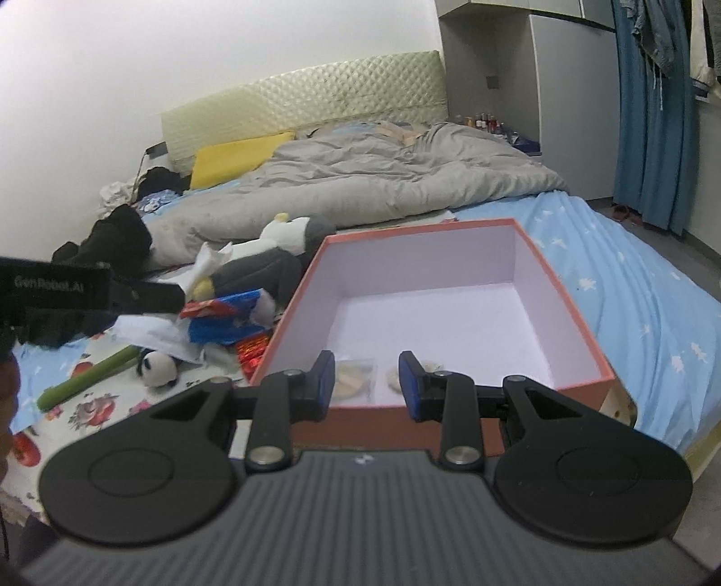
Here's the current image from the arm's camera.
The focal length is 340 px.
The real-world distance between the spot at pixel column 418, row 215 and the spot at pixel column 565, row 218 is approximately 0.368 metres.
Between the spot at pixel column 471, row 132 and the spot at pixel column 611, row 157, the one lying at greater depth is the spot at pixel column 611, row 157.
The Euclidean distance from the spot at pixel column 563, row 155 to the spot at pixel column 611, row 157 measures 0.459 metres.
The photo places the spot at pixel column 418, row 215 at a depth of 0.810 metres.
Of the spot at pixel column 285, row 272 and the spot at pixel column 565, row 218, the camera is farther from the spot at pixel column 565, row 218.
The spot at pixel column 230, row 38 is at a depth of 1.568 metres.
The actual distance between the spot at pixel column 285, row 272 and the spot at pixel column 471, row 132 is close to 1.018 metres.
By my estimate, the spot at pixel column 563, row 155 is 1.658 metres from the camera.
